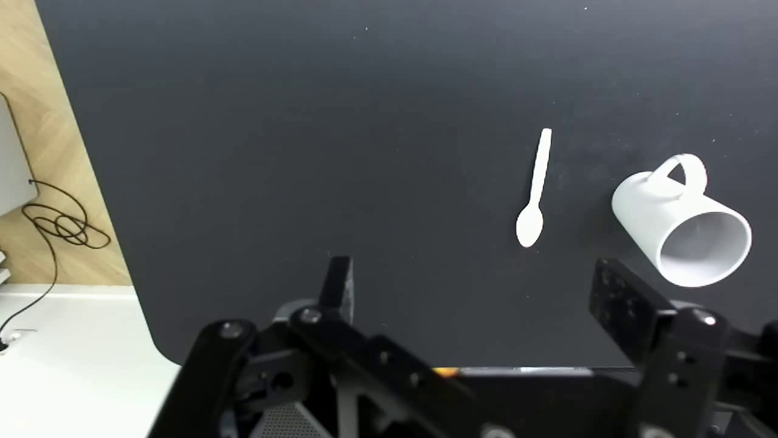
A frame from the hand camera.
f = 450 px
At full length, the white cylindrical mug at (690,233) measures close to 13 centimetres.
The camera sees the white cylindrical mug at (690,233) at a depth of 49 centimetres.
